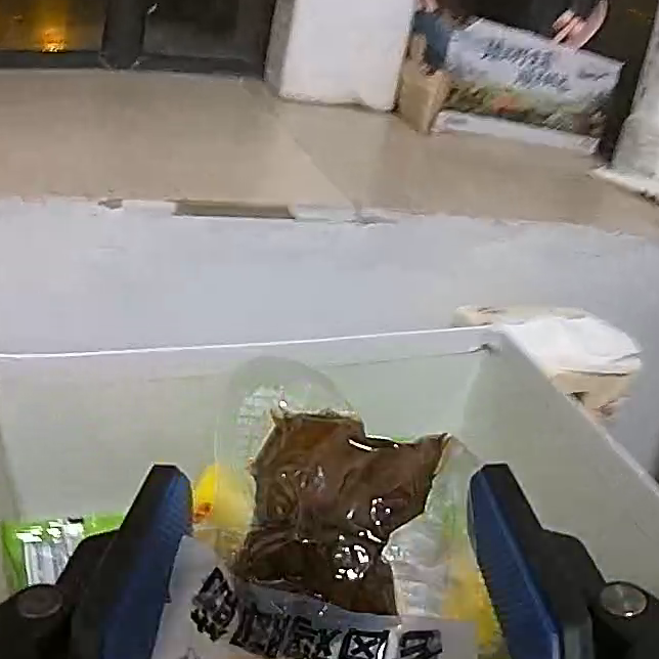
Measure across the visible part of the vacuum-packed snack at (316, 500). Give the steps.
Actual size ≈ 3.4 cm
Edges: (255, 484), (404, 525)
Apparent size = √((404 − 255)² + (525 − 484)²) = 155 px
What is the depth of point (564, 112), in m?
0.836
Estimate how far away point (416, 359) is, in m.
0.348
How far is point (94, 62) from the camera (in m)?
0.829
